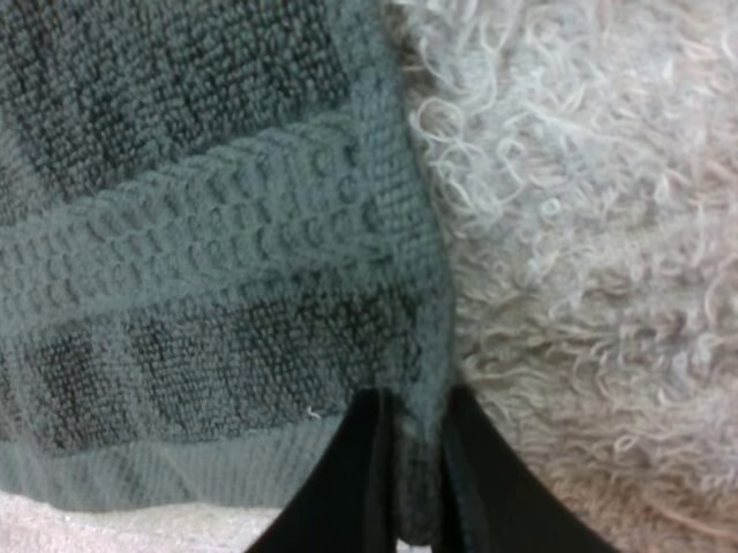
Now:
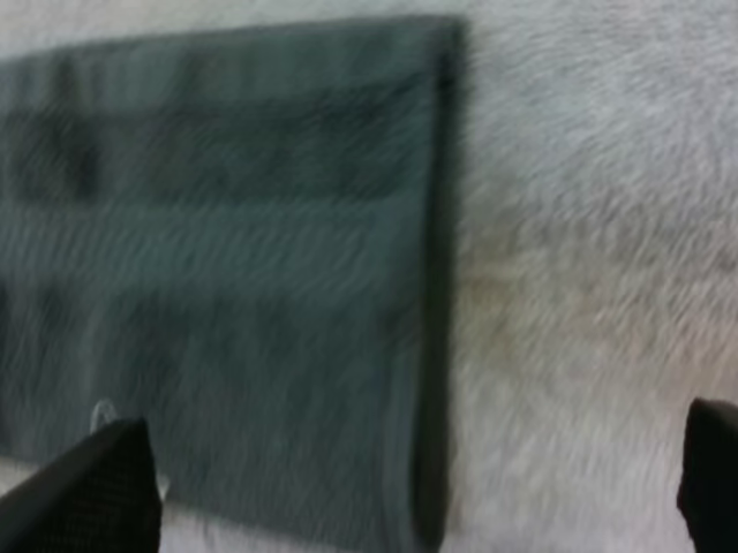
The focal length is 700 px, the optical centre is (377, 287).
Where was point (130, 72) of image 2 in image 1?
out of view
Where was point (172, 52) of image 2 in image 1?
out of view
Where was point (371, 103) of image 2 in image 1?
out of view
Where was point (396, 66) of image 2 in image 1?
out of view
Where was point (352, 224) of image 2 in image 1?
out of view
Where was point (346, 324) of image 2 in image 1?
out of view
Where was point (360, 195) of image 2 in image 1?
out of view
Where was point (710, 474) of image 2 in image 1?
on the gripper
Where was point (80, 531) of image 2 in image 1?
on the gripper
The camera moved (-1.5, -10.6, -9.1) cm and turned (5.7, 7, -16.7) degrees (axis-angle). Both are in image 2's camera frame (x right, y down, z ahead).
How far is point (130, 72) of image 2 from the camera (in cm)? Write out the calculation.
Same point in image 1: out of view, so can't triangulate
Depth by eye ≈ 23.0 cm
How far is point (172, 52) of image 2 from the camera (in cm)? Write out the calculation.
Same point in image 1: out of view, so can't triangulate
Depth by eye ≈ 22.0 cm
